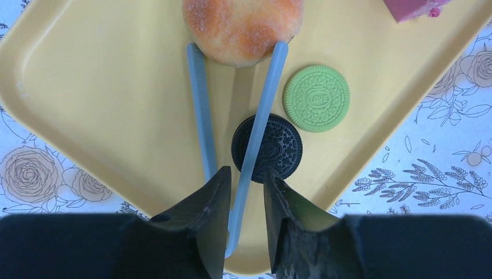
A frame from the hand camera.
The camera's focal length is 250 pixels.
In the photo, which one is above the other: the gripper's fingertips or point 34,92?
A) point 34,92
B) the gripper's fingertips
A
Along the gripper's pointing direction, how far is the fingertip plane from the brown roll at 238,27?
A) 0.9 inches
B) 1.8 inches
B
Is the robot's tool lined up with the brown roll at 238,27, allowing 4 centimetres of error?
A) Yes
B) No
B
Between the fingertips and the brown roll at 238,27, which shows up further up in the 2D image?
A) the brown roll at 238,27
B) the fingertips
A
